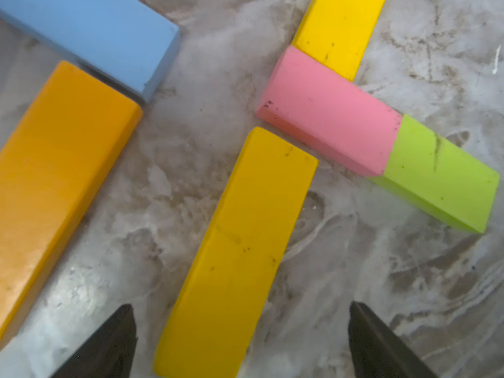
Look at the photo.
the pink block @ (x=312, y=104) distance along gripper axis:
4.8 cm.
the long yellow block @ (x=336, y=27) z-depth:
11.7 cm.
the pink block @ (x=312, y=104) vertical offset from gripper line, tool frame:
5.8 cm up.
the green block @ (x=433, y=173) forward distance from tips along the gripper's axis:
4.6 cm.
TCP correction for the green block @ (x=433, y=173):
8.4 cm right, then 3.0 cm up.
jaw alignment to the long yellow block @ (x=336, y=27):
3.9 cm right, then 8.5 cm up.
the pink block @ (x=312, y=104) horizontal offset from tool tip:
2.7 cm right.
